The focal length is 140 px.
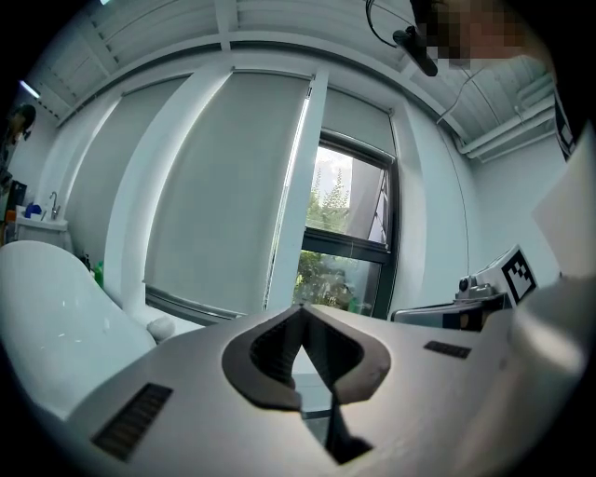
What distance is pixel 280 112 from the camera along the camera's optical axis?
80.5 cm

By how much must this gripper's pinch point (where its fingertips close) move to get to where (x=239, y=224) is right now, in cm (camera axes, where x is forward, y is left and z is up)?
(58.9, 31.6, 11.9)

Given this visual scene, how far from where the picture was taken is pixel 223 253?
26.41 inches

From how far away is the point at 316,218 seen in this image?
1.084 meters

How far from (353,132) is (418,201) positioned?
706 millimetres

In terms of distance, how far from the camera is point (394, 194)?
969 millimetres

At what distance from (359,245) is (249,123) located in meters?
1.104

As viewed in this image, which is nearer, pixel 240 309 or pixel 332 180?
pixel 240 309

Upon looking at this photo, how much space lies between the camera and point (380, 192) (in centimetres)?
111.9

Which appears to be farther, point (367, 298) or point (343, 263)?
point (343, 263)

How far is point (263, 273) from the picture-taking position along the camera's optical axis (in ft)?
2.279

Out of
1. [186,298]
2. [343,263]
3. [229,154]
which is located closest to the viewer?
[186,298]

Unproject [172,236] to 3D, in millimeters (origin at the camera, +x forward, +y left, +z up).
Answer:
(629, 702, 2)

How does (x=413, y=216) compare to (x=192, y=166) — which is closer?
(x=192, y=166)

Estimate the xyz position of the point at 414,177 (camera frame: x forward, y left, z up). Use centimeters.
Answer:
(80.2, -83.9, 42.8)

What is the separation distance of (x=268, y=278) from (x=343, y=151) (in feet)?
3.542

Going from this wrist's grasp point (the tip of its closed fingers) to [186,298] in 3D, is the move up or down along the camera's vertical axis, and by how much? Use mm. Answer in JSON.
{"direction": "down", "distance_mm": 286}

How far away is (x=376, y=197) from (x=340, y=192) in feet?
1.181

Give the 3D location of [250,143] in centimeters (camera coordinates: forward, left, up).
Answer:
(74.8, 29.4, 57.0)

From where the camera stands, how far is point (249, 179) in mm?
728

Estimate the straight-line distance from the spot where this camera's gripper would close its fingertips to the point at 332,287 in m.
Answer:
1.267

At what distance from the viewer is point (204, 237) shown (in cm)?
66.2

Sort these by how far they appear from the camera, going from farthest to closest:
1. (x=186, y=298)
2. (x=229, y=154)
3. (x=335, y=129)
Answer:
(x=335, y=129)
(x=229, y=154)
(x=186, y=298)

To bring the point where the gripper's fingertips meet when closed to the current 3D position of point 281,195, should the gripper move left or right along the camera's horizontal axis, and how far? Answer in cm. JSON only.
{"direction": "left", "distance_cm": 10.2}

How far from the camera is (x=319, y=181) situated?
1.097 m

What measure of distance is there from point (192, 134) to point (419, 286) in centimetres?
175.2

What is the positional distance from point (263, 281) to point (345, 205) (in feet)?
2.858
